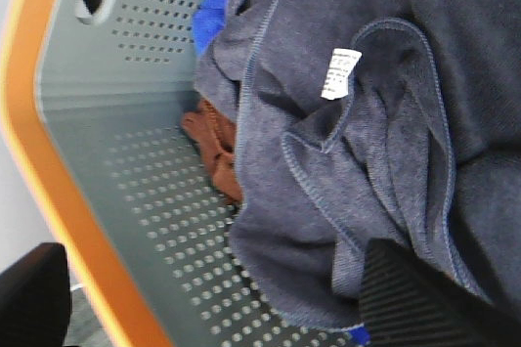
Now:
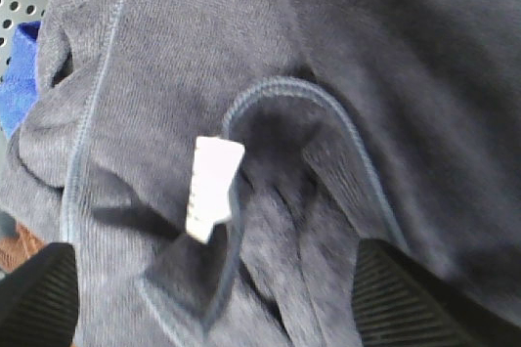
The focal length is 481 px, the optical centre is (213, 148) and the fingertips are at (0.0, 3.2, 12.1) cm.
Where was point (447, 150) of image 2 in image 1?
[491, 71]
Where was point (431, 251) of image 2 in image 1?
[471, 135]
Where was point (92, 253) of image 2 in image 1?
[255, 118]
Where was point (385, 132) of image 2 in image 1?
[454, 57]
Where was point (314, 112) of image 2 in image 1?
[410, 42]
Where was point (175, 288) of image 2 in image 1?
[306, 135]
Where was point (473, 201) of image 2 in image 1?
[503, 105]
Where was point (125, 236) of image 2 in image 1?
[276, 111]
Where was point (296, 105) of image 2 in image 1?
[399, 36]
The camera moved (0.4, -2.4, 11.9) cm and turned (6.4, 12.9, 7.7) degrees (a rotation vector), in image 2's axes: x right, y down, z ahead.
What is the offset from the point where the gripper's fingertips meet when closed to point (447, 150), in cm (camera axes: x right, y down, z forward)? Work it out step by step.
Same point in image 1: (491, 71)
Lens distortion: small
Corrected for the turn = (491, 71) rotated by (-6.4, -12.9, -7.7) degrees = (351, 104)
Parallax in x = 351 - 447 = -96 px
Pixels from centre = 351 - 213 = 138 px
Depth = (focal length * move right - pixels from centre * move ahead) / parallax = (481 * 0.4 - 138 * 11.9) / (-96) = (192.4 - 1642.2) / (-96) = -1449.8 / (-96) = 15.1 cm
Right of the camera ~ 7.2 cm
Down from the camera ~ 0.0 cm
From the fingertips = (right, down, depth) - fingertips = (7.2, 0.0, 15.1) - (0.0, 3.2, 12.1) = (7.2, -3.2, 3.0) cm
Between the fingers? no
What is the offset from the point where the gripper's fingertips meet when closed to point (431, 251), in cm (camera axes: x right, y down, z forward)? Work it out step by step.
Same point in image 1: (471, 135)
Lens distortion: small
Corrected for the turn = (471, 135) rotated by (-6.4, -12.9, -7.7) degrees = (345, 163)
Parallax in y = 163 - 251 = -88 px
Pixels from centre = 163 - 148 = 15 px
Depth = (focal length * move down - pixels from centre * move ahead) / parallax = (481 * (-2.4) - 15 * 11.9) / (-88) = (-1154.4 - 178.5) / (-88) = -1332.9 / (-88) = 15.1 cm
Right of the camera = (x - centre x) * depth / focal length = (431 - 213) * 15.1 / 481 = 6.8 cm
Down from the camera = (y - centre y) * depth / focal length = (251 - 148) * 15.1 / 481 = 3.2 cm
From the fingertips = (right, down, depth) - fingertips = (6.8, 3.2, 15.1) - (0.0, 3.2, 12.1) = (6.8, 0.0, 3.0) cm
Between the fingers? no
